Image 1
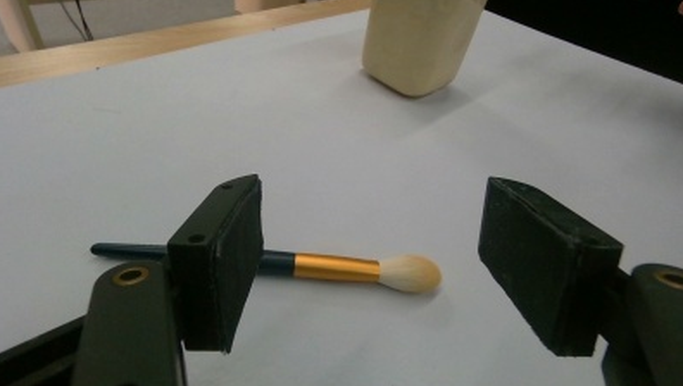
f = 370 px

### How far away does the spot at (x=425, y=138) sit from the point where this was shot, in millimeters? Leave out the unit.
323

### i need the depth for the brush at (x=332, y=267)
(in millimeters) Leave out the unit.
199

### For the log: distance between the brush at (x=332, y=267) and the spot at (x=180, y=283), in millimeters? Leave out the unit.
132

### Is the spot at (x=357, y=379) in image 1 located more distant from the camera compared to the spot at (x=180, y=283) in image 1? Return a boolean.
true

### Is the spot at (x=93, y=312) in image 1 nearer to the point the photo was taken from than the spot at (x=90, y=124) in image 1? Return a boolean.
true

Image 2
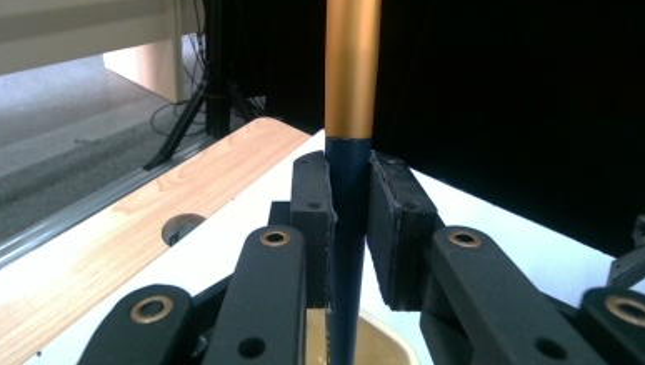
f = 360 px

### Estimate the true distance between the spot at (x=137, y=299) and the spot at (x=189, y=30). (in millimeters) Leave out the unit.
1740

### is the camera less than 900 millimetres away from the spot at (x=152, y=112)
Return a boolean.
false

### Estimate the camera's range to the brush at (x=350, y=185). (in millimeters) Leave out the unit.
102

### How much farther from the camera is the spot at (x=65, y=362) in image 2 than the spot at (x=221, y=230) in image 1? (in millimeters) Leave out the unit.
156

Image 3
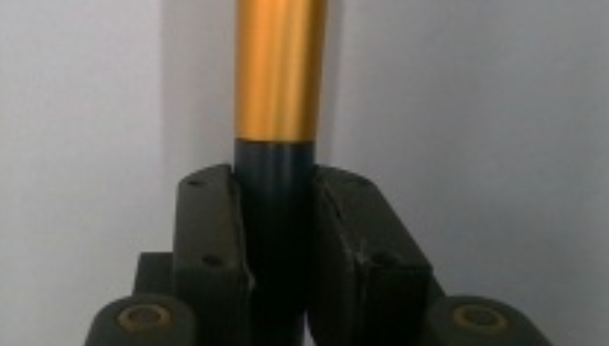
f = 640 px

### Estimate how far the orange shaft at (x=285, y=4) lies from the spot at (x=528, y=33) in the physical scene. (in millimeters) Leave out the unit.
53

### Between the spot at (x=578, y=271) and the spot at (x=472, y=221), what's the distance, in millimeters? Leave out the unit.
23

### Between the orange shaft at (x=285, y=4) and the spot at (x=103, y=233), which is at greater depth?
spot at (x=103, y=233)

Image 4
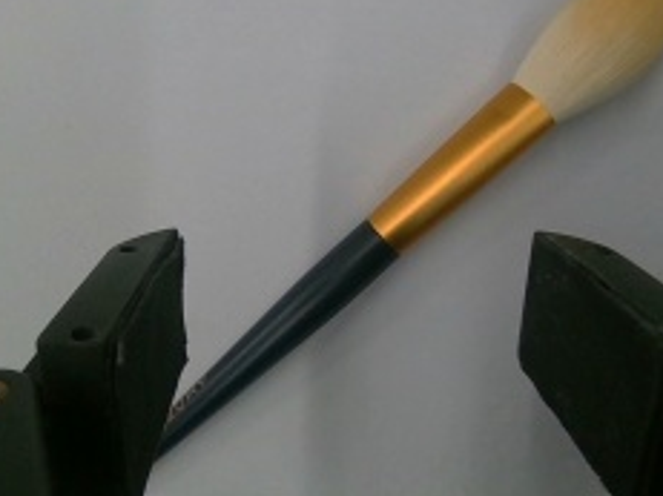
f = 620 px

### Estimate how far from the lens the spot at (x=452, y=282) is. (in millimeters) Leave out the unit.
159

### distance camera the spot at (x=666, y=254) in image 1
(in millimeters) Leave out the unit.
267

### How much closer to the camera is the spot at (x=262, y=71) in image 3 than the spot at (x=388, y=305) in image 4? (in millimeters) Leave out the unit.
71

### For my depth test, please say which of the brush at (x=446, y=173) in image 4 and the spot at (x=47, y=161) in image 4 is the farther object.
spot at (x=47, y=161) in image 4

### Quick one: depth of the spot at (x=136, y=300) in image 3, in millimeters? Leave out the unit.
74

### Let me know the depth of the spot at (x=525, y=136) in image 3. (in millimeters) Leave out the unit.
124

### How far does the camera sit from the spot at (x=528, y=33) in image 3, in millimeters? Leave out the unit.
121

